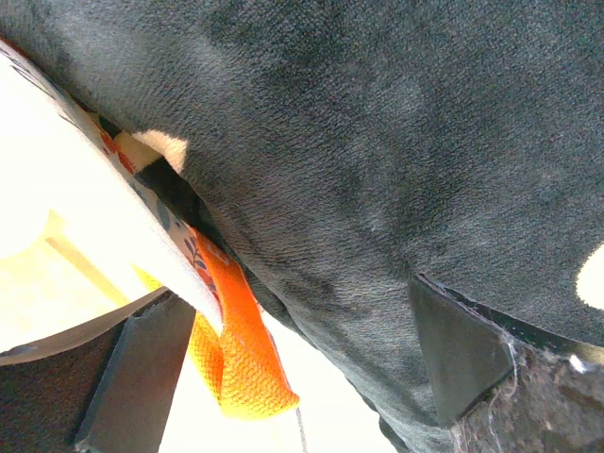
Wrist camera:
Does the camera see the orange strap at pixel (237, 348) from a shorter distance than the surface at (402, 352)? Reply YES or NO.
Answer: YES
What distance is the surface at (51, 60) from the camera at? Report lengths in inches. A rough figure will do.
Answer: approximately 7 inches
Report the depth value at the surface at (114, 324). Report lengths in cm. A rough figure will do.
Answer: approximately 9 centimetres
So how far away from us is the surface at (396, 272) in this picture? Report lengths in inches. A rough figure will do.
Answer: approximately 6 inches
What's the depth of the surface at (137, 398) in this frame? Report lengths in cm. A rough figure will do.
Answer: approximately 10 centimetres
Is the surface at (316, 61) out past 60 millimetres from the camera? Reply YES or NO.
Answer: YES
